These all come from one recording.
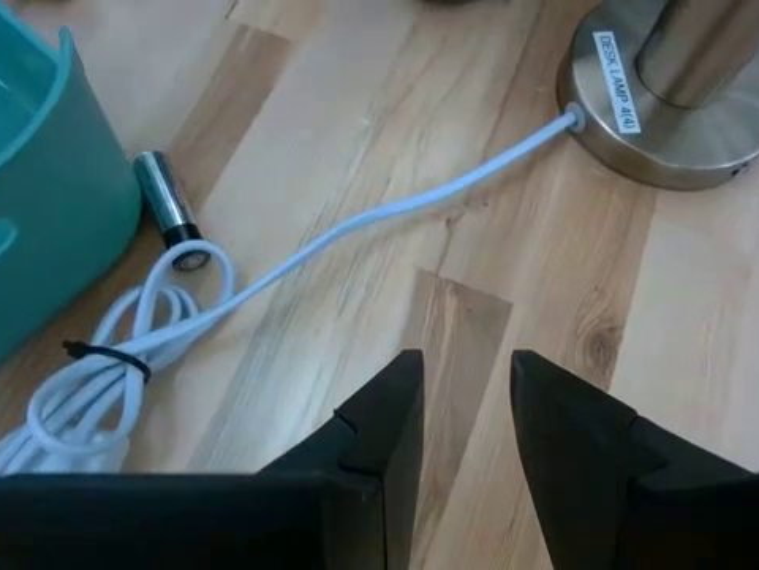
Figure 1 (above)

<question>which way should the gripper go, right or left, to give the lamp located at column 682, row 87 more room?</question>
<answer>left</answer>
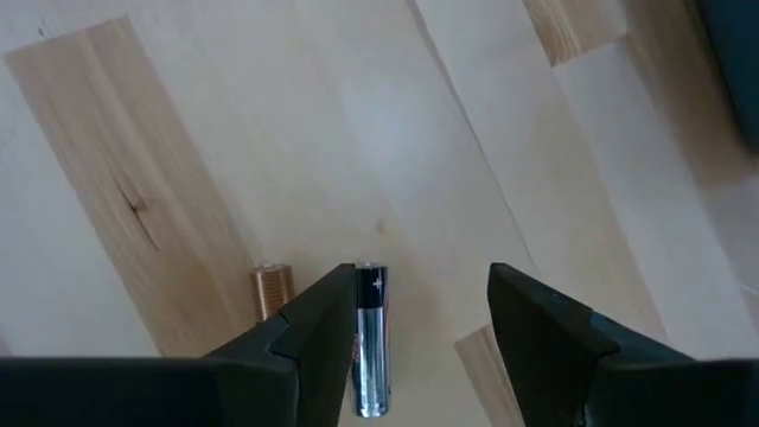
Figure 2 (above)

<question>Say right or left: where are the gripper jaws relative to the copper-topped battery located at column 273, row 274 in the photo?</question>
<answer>right</answer>
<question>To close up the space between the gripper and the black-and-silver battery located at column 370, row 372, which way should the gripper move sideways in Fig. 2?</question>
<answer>left</answer>
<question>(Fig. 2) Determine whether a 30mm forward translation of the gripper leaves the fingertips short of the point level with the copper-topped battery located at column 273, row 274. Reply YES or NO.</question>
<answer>NO</answer>
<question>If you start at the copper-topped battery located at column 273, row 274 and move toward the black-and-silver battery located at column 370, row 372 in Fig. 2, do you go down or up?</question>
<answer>down</answer>
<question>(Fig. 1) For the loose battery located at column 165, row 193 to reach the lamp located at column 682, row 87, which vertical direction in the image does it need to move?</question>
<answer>up</answer>
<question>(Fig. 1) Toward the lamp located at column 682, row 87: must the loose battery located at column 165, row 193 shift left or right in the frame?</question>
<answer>right</answer>
